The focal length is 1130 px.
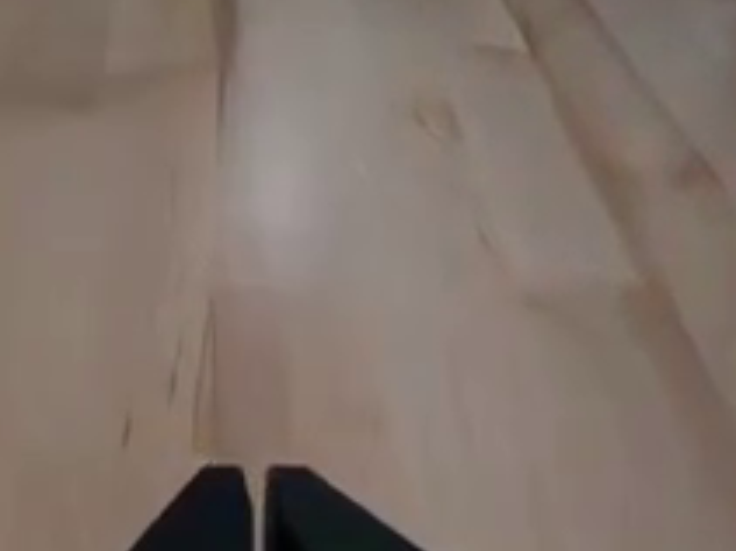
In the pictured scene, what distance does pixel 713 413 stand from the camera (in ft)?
1.025

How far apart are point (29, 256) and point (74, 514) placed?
10.3 centimetres

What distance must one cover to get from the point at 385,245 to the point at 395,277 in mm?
18

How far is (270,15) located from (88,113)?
0.140m

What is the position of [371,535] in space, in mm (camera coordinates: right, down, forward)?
(0, 20, 89)

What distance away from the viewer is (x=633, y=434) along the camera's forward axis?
298 mm

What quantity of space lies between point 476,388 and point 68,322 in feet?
0.356

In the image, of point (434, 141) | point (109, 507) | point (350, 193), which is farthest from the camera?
point (434, 141)

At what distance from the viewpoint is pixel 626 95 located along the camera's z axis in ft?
1.620

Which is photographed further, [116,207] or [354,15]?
[354,15]

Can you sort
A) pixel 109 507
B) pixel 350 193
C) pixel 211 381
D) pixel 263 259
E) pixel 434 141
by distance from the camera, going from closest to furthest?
pixel 109 507 → pixel 211 381 → pixel 263 259 → pixel 350 193 → pixel 434 141

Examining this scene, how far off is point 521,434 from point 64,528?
11.8cm

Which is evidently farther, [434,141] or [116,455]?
[434,141]

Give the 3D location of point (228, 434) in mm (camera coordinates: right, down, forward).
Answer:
(-34, 38, 266)

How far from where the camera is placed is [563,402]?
11.98 inches

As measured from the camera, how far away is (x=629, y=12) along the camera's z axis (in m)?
0.590

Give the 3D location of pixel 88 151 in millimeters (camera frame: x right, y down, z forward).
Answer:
(-95, -42, 374)

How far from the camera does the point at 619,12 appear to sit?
0.587 meters

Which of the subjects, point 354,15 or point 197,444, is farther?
point 354,15

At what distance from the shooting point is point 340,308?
1.053ft

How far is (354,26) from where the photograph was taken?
1.692ft

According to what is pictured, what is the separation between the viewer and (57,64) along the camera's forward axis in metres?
0.430

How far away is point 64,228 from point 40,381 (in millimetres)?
74
